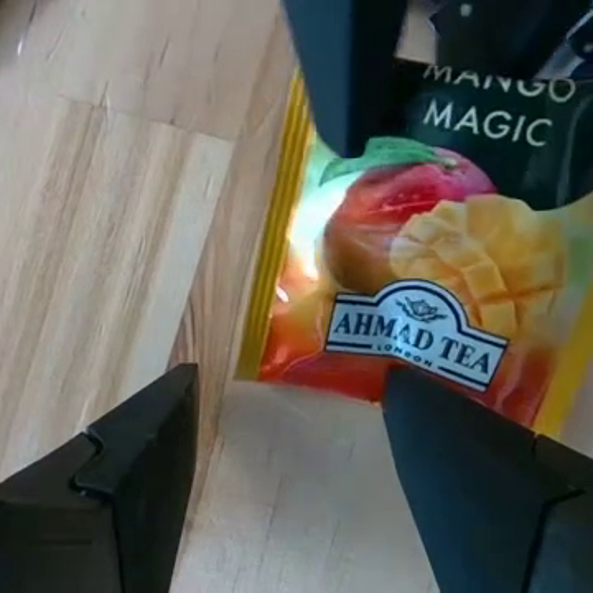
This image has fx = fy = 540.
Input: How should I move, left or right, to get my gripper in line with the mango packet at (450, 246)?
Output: Right.
